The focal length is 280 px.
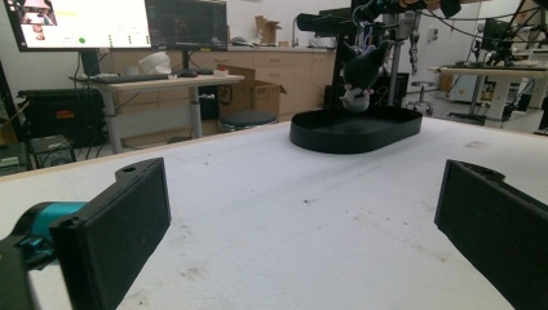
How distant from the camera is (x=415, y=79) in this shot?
387.5 cm

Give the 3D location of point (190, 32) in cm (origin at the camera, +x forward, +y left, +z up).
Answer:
(181.9, 54.4, 79.4)

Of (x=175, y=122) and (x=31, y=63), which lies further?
(x=31, y=63)

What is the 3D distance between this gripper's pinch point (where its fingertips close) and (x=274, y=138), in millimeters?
364

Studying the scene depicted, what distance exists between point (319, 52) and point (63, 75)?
8.333ft

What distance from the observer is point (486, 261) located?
0.237 ft

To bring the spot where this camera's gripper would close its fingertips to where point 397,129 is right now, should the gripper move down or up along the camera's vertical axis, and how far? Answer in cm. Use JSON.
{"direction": "up", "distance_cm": 4.8}

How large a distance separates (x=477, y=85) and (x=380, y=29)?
3.69m

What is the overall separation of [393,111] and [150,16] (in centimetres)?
157.9

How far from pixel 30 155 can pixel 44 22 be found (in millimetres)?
615

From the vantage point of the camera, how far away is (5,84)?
205.9cm

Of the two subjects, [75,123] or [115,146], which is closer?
[115,146]

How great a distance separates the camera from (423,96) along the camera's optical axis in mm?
3856

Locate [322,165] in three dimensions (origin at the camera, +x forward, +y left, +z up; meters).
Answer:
(0.361, -0.062, -0.014)

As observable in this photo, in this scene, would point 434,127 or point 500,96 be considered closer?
point 434,127

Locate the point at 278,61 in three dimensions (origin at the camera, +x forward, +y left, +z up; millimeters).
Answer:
(2967, -45, 990)

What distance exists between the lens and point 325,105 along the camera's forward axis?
11.582 ft

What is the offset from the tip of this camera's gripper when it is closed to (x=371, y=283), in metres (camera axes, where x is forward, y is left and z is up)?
(0.063, -0.052, -0.074)

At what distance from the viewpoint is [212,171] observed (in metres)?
0.34

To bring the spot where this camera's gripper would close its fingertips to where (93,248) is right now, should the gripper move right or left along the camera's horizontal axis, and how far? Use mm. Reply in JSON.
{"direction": "left", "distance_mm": 45}

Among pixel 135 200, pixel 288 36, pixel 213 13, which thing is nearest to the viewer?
pixel 135 200

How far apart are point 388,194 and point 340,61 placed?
0.31 metres

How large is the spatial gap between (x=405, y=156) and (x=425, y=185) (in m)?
0.09

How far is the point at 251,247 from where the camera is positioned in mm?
209

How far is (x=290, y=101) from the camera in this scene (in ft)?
10.61

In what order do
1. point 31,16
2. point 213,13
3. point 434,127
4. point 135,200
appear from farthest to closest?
point 213,13
point 31,16
point 434,127
point 135,200

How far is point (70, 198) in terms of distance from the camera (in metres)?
0.28
